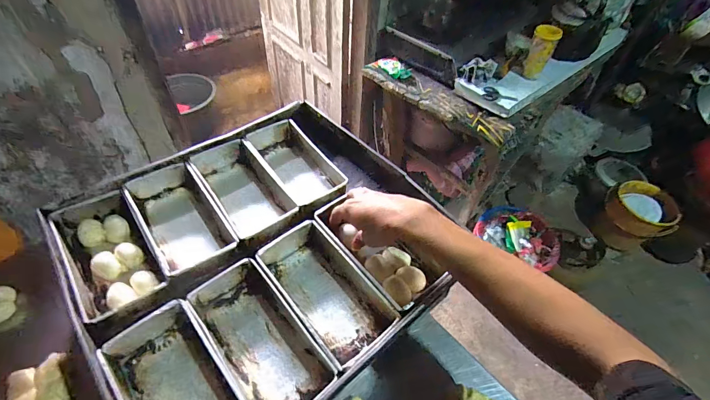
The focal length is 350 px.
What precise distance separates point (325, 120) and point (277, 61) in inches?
65.49

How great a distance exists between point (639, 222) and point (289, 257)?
5.886ft

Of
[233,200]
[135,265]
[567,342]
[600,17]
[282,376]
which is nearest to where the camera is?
[567,342]

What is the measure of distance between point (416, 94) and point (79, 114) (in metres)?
1.04

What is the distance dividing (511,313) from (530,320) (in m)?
0.02

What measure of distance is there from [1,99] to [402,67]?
115.9cm

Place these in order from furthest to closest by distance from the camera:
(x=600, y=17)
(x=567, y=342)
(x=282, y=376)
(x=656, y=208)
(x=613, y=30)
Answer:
(x=656, y=208) > (x=613, y=30) > (x=600, y=17) > (x=282, y=376) > (x=567, y=342)

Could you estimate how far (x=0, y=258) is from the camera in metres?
0.69

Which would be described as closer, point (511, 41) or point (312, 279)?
point (312, 279)

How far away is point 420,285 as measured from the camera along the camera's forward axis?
493 mm

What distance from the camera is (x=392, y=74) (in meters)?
1.36

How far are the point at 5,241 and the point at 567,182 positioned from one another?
2.36 metres

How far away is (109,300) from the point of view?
456 millimetres

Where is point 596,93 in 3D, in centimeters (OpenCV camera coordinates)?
(138.4, -61.0, 202.0)

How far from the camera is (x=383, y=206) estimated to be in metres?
0.43

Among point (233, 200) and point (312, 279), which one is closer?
point (312, 279)

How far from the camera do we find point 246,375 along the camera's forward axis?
0.43 metres

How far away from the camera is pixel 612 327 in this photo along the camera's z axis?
321mm

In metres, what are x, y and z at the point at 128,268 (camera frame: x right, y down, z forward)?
(-0.319, 0.097, 0.497)

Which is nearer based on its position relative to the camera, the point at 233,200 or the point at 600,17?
the point at 233,200

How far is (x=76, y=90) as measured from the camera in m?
0.88

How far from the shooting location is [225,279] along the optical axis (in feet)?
1.60

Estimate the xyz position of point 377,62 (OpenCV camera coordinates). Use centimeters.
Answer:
(8.9, -54.9, 140.9)
